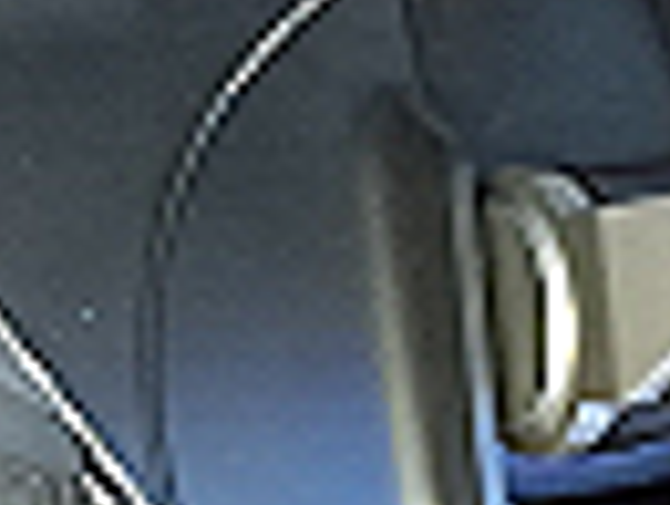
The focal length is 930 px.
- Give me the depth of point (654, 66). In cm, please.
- About 53.8 cm.
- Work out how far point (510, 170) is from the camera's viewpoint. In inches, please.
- About 15.9 in.
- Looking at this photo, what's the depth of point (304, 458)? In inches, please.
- About 15.8 in.
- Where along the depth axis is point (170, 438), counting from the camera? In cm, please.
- About 38.8 cm.
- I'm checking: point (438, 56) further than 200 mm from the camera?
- Yes.
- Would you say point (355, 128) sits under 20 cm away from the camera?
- No.
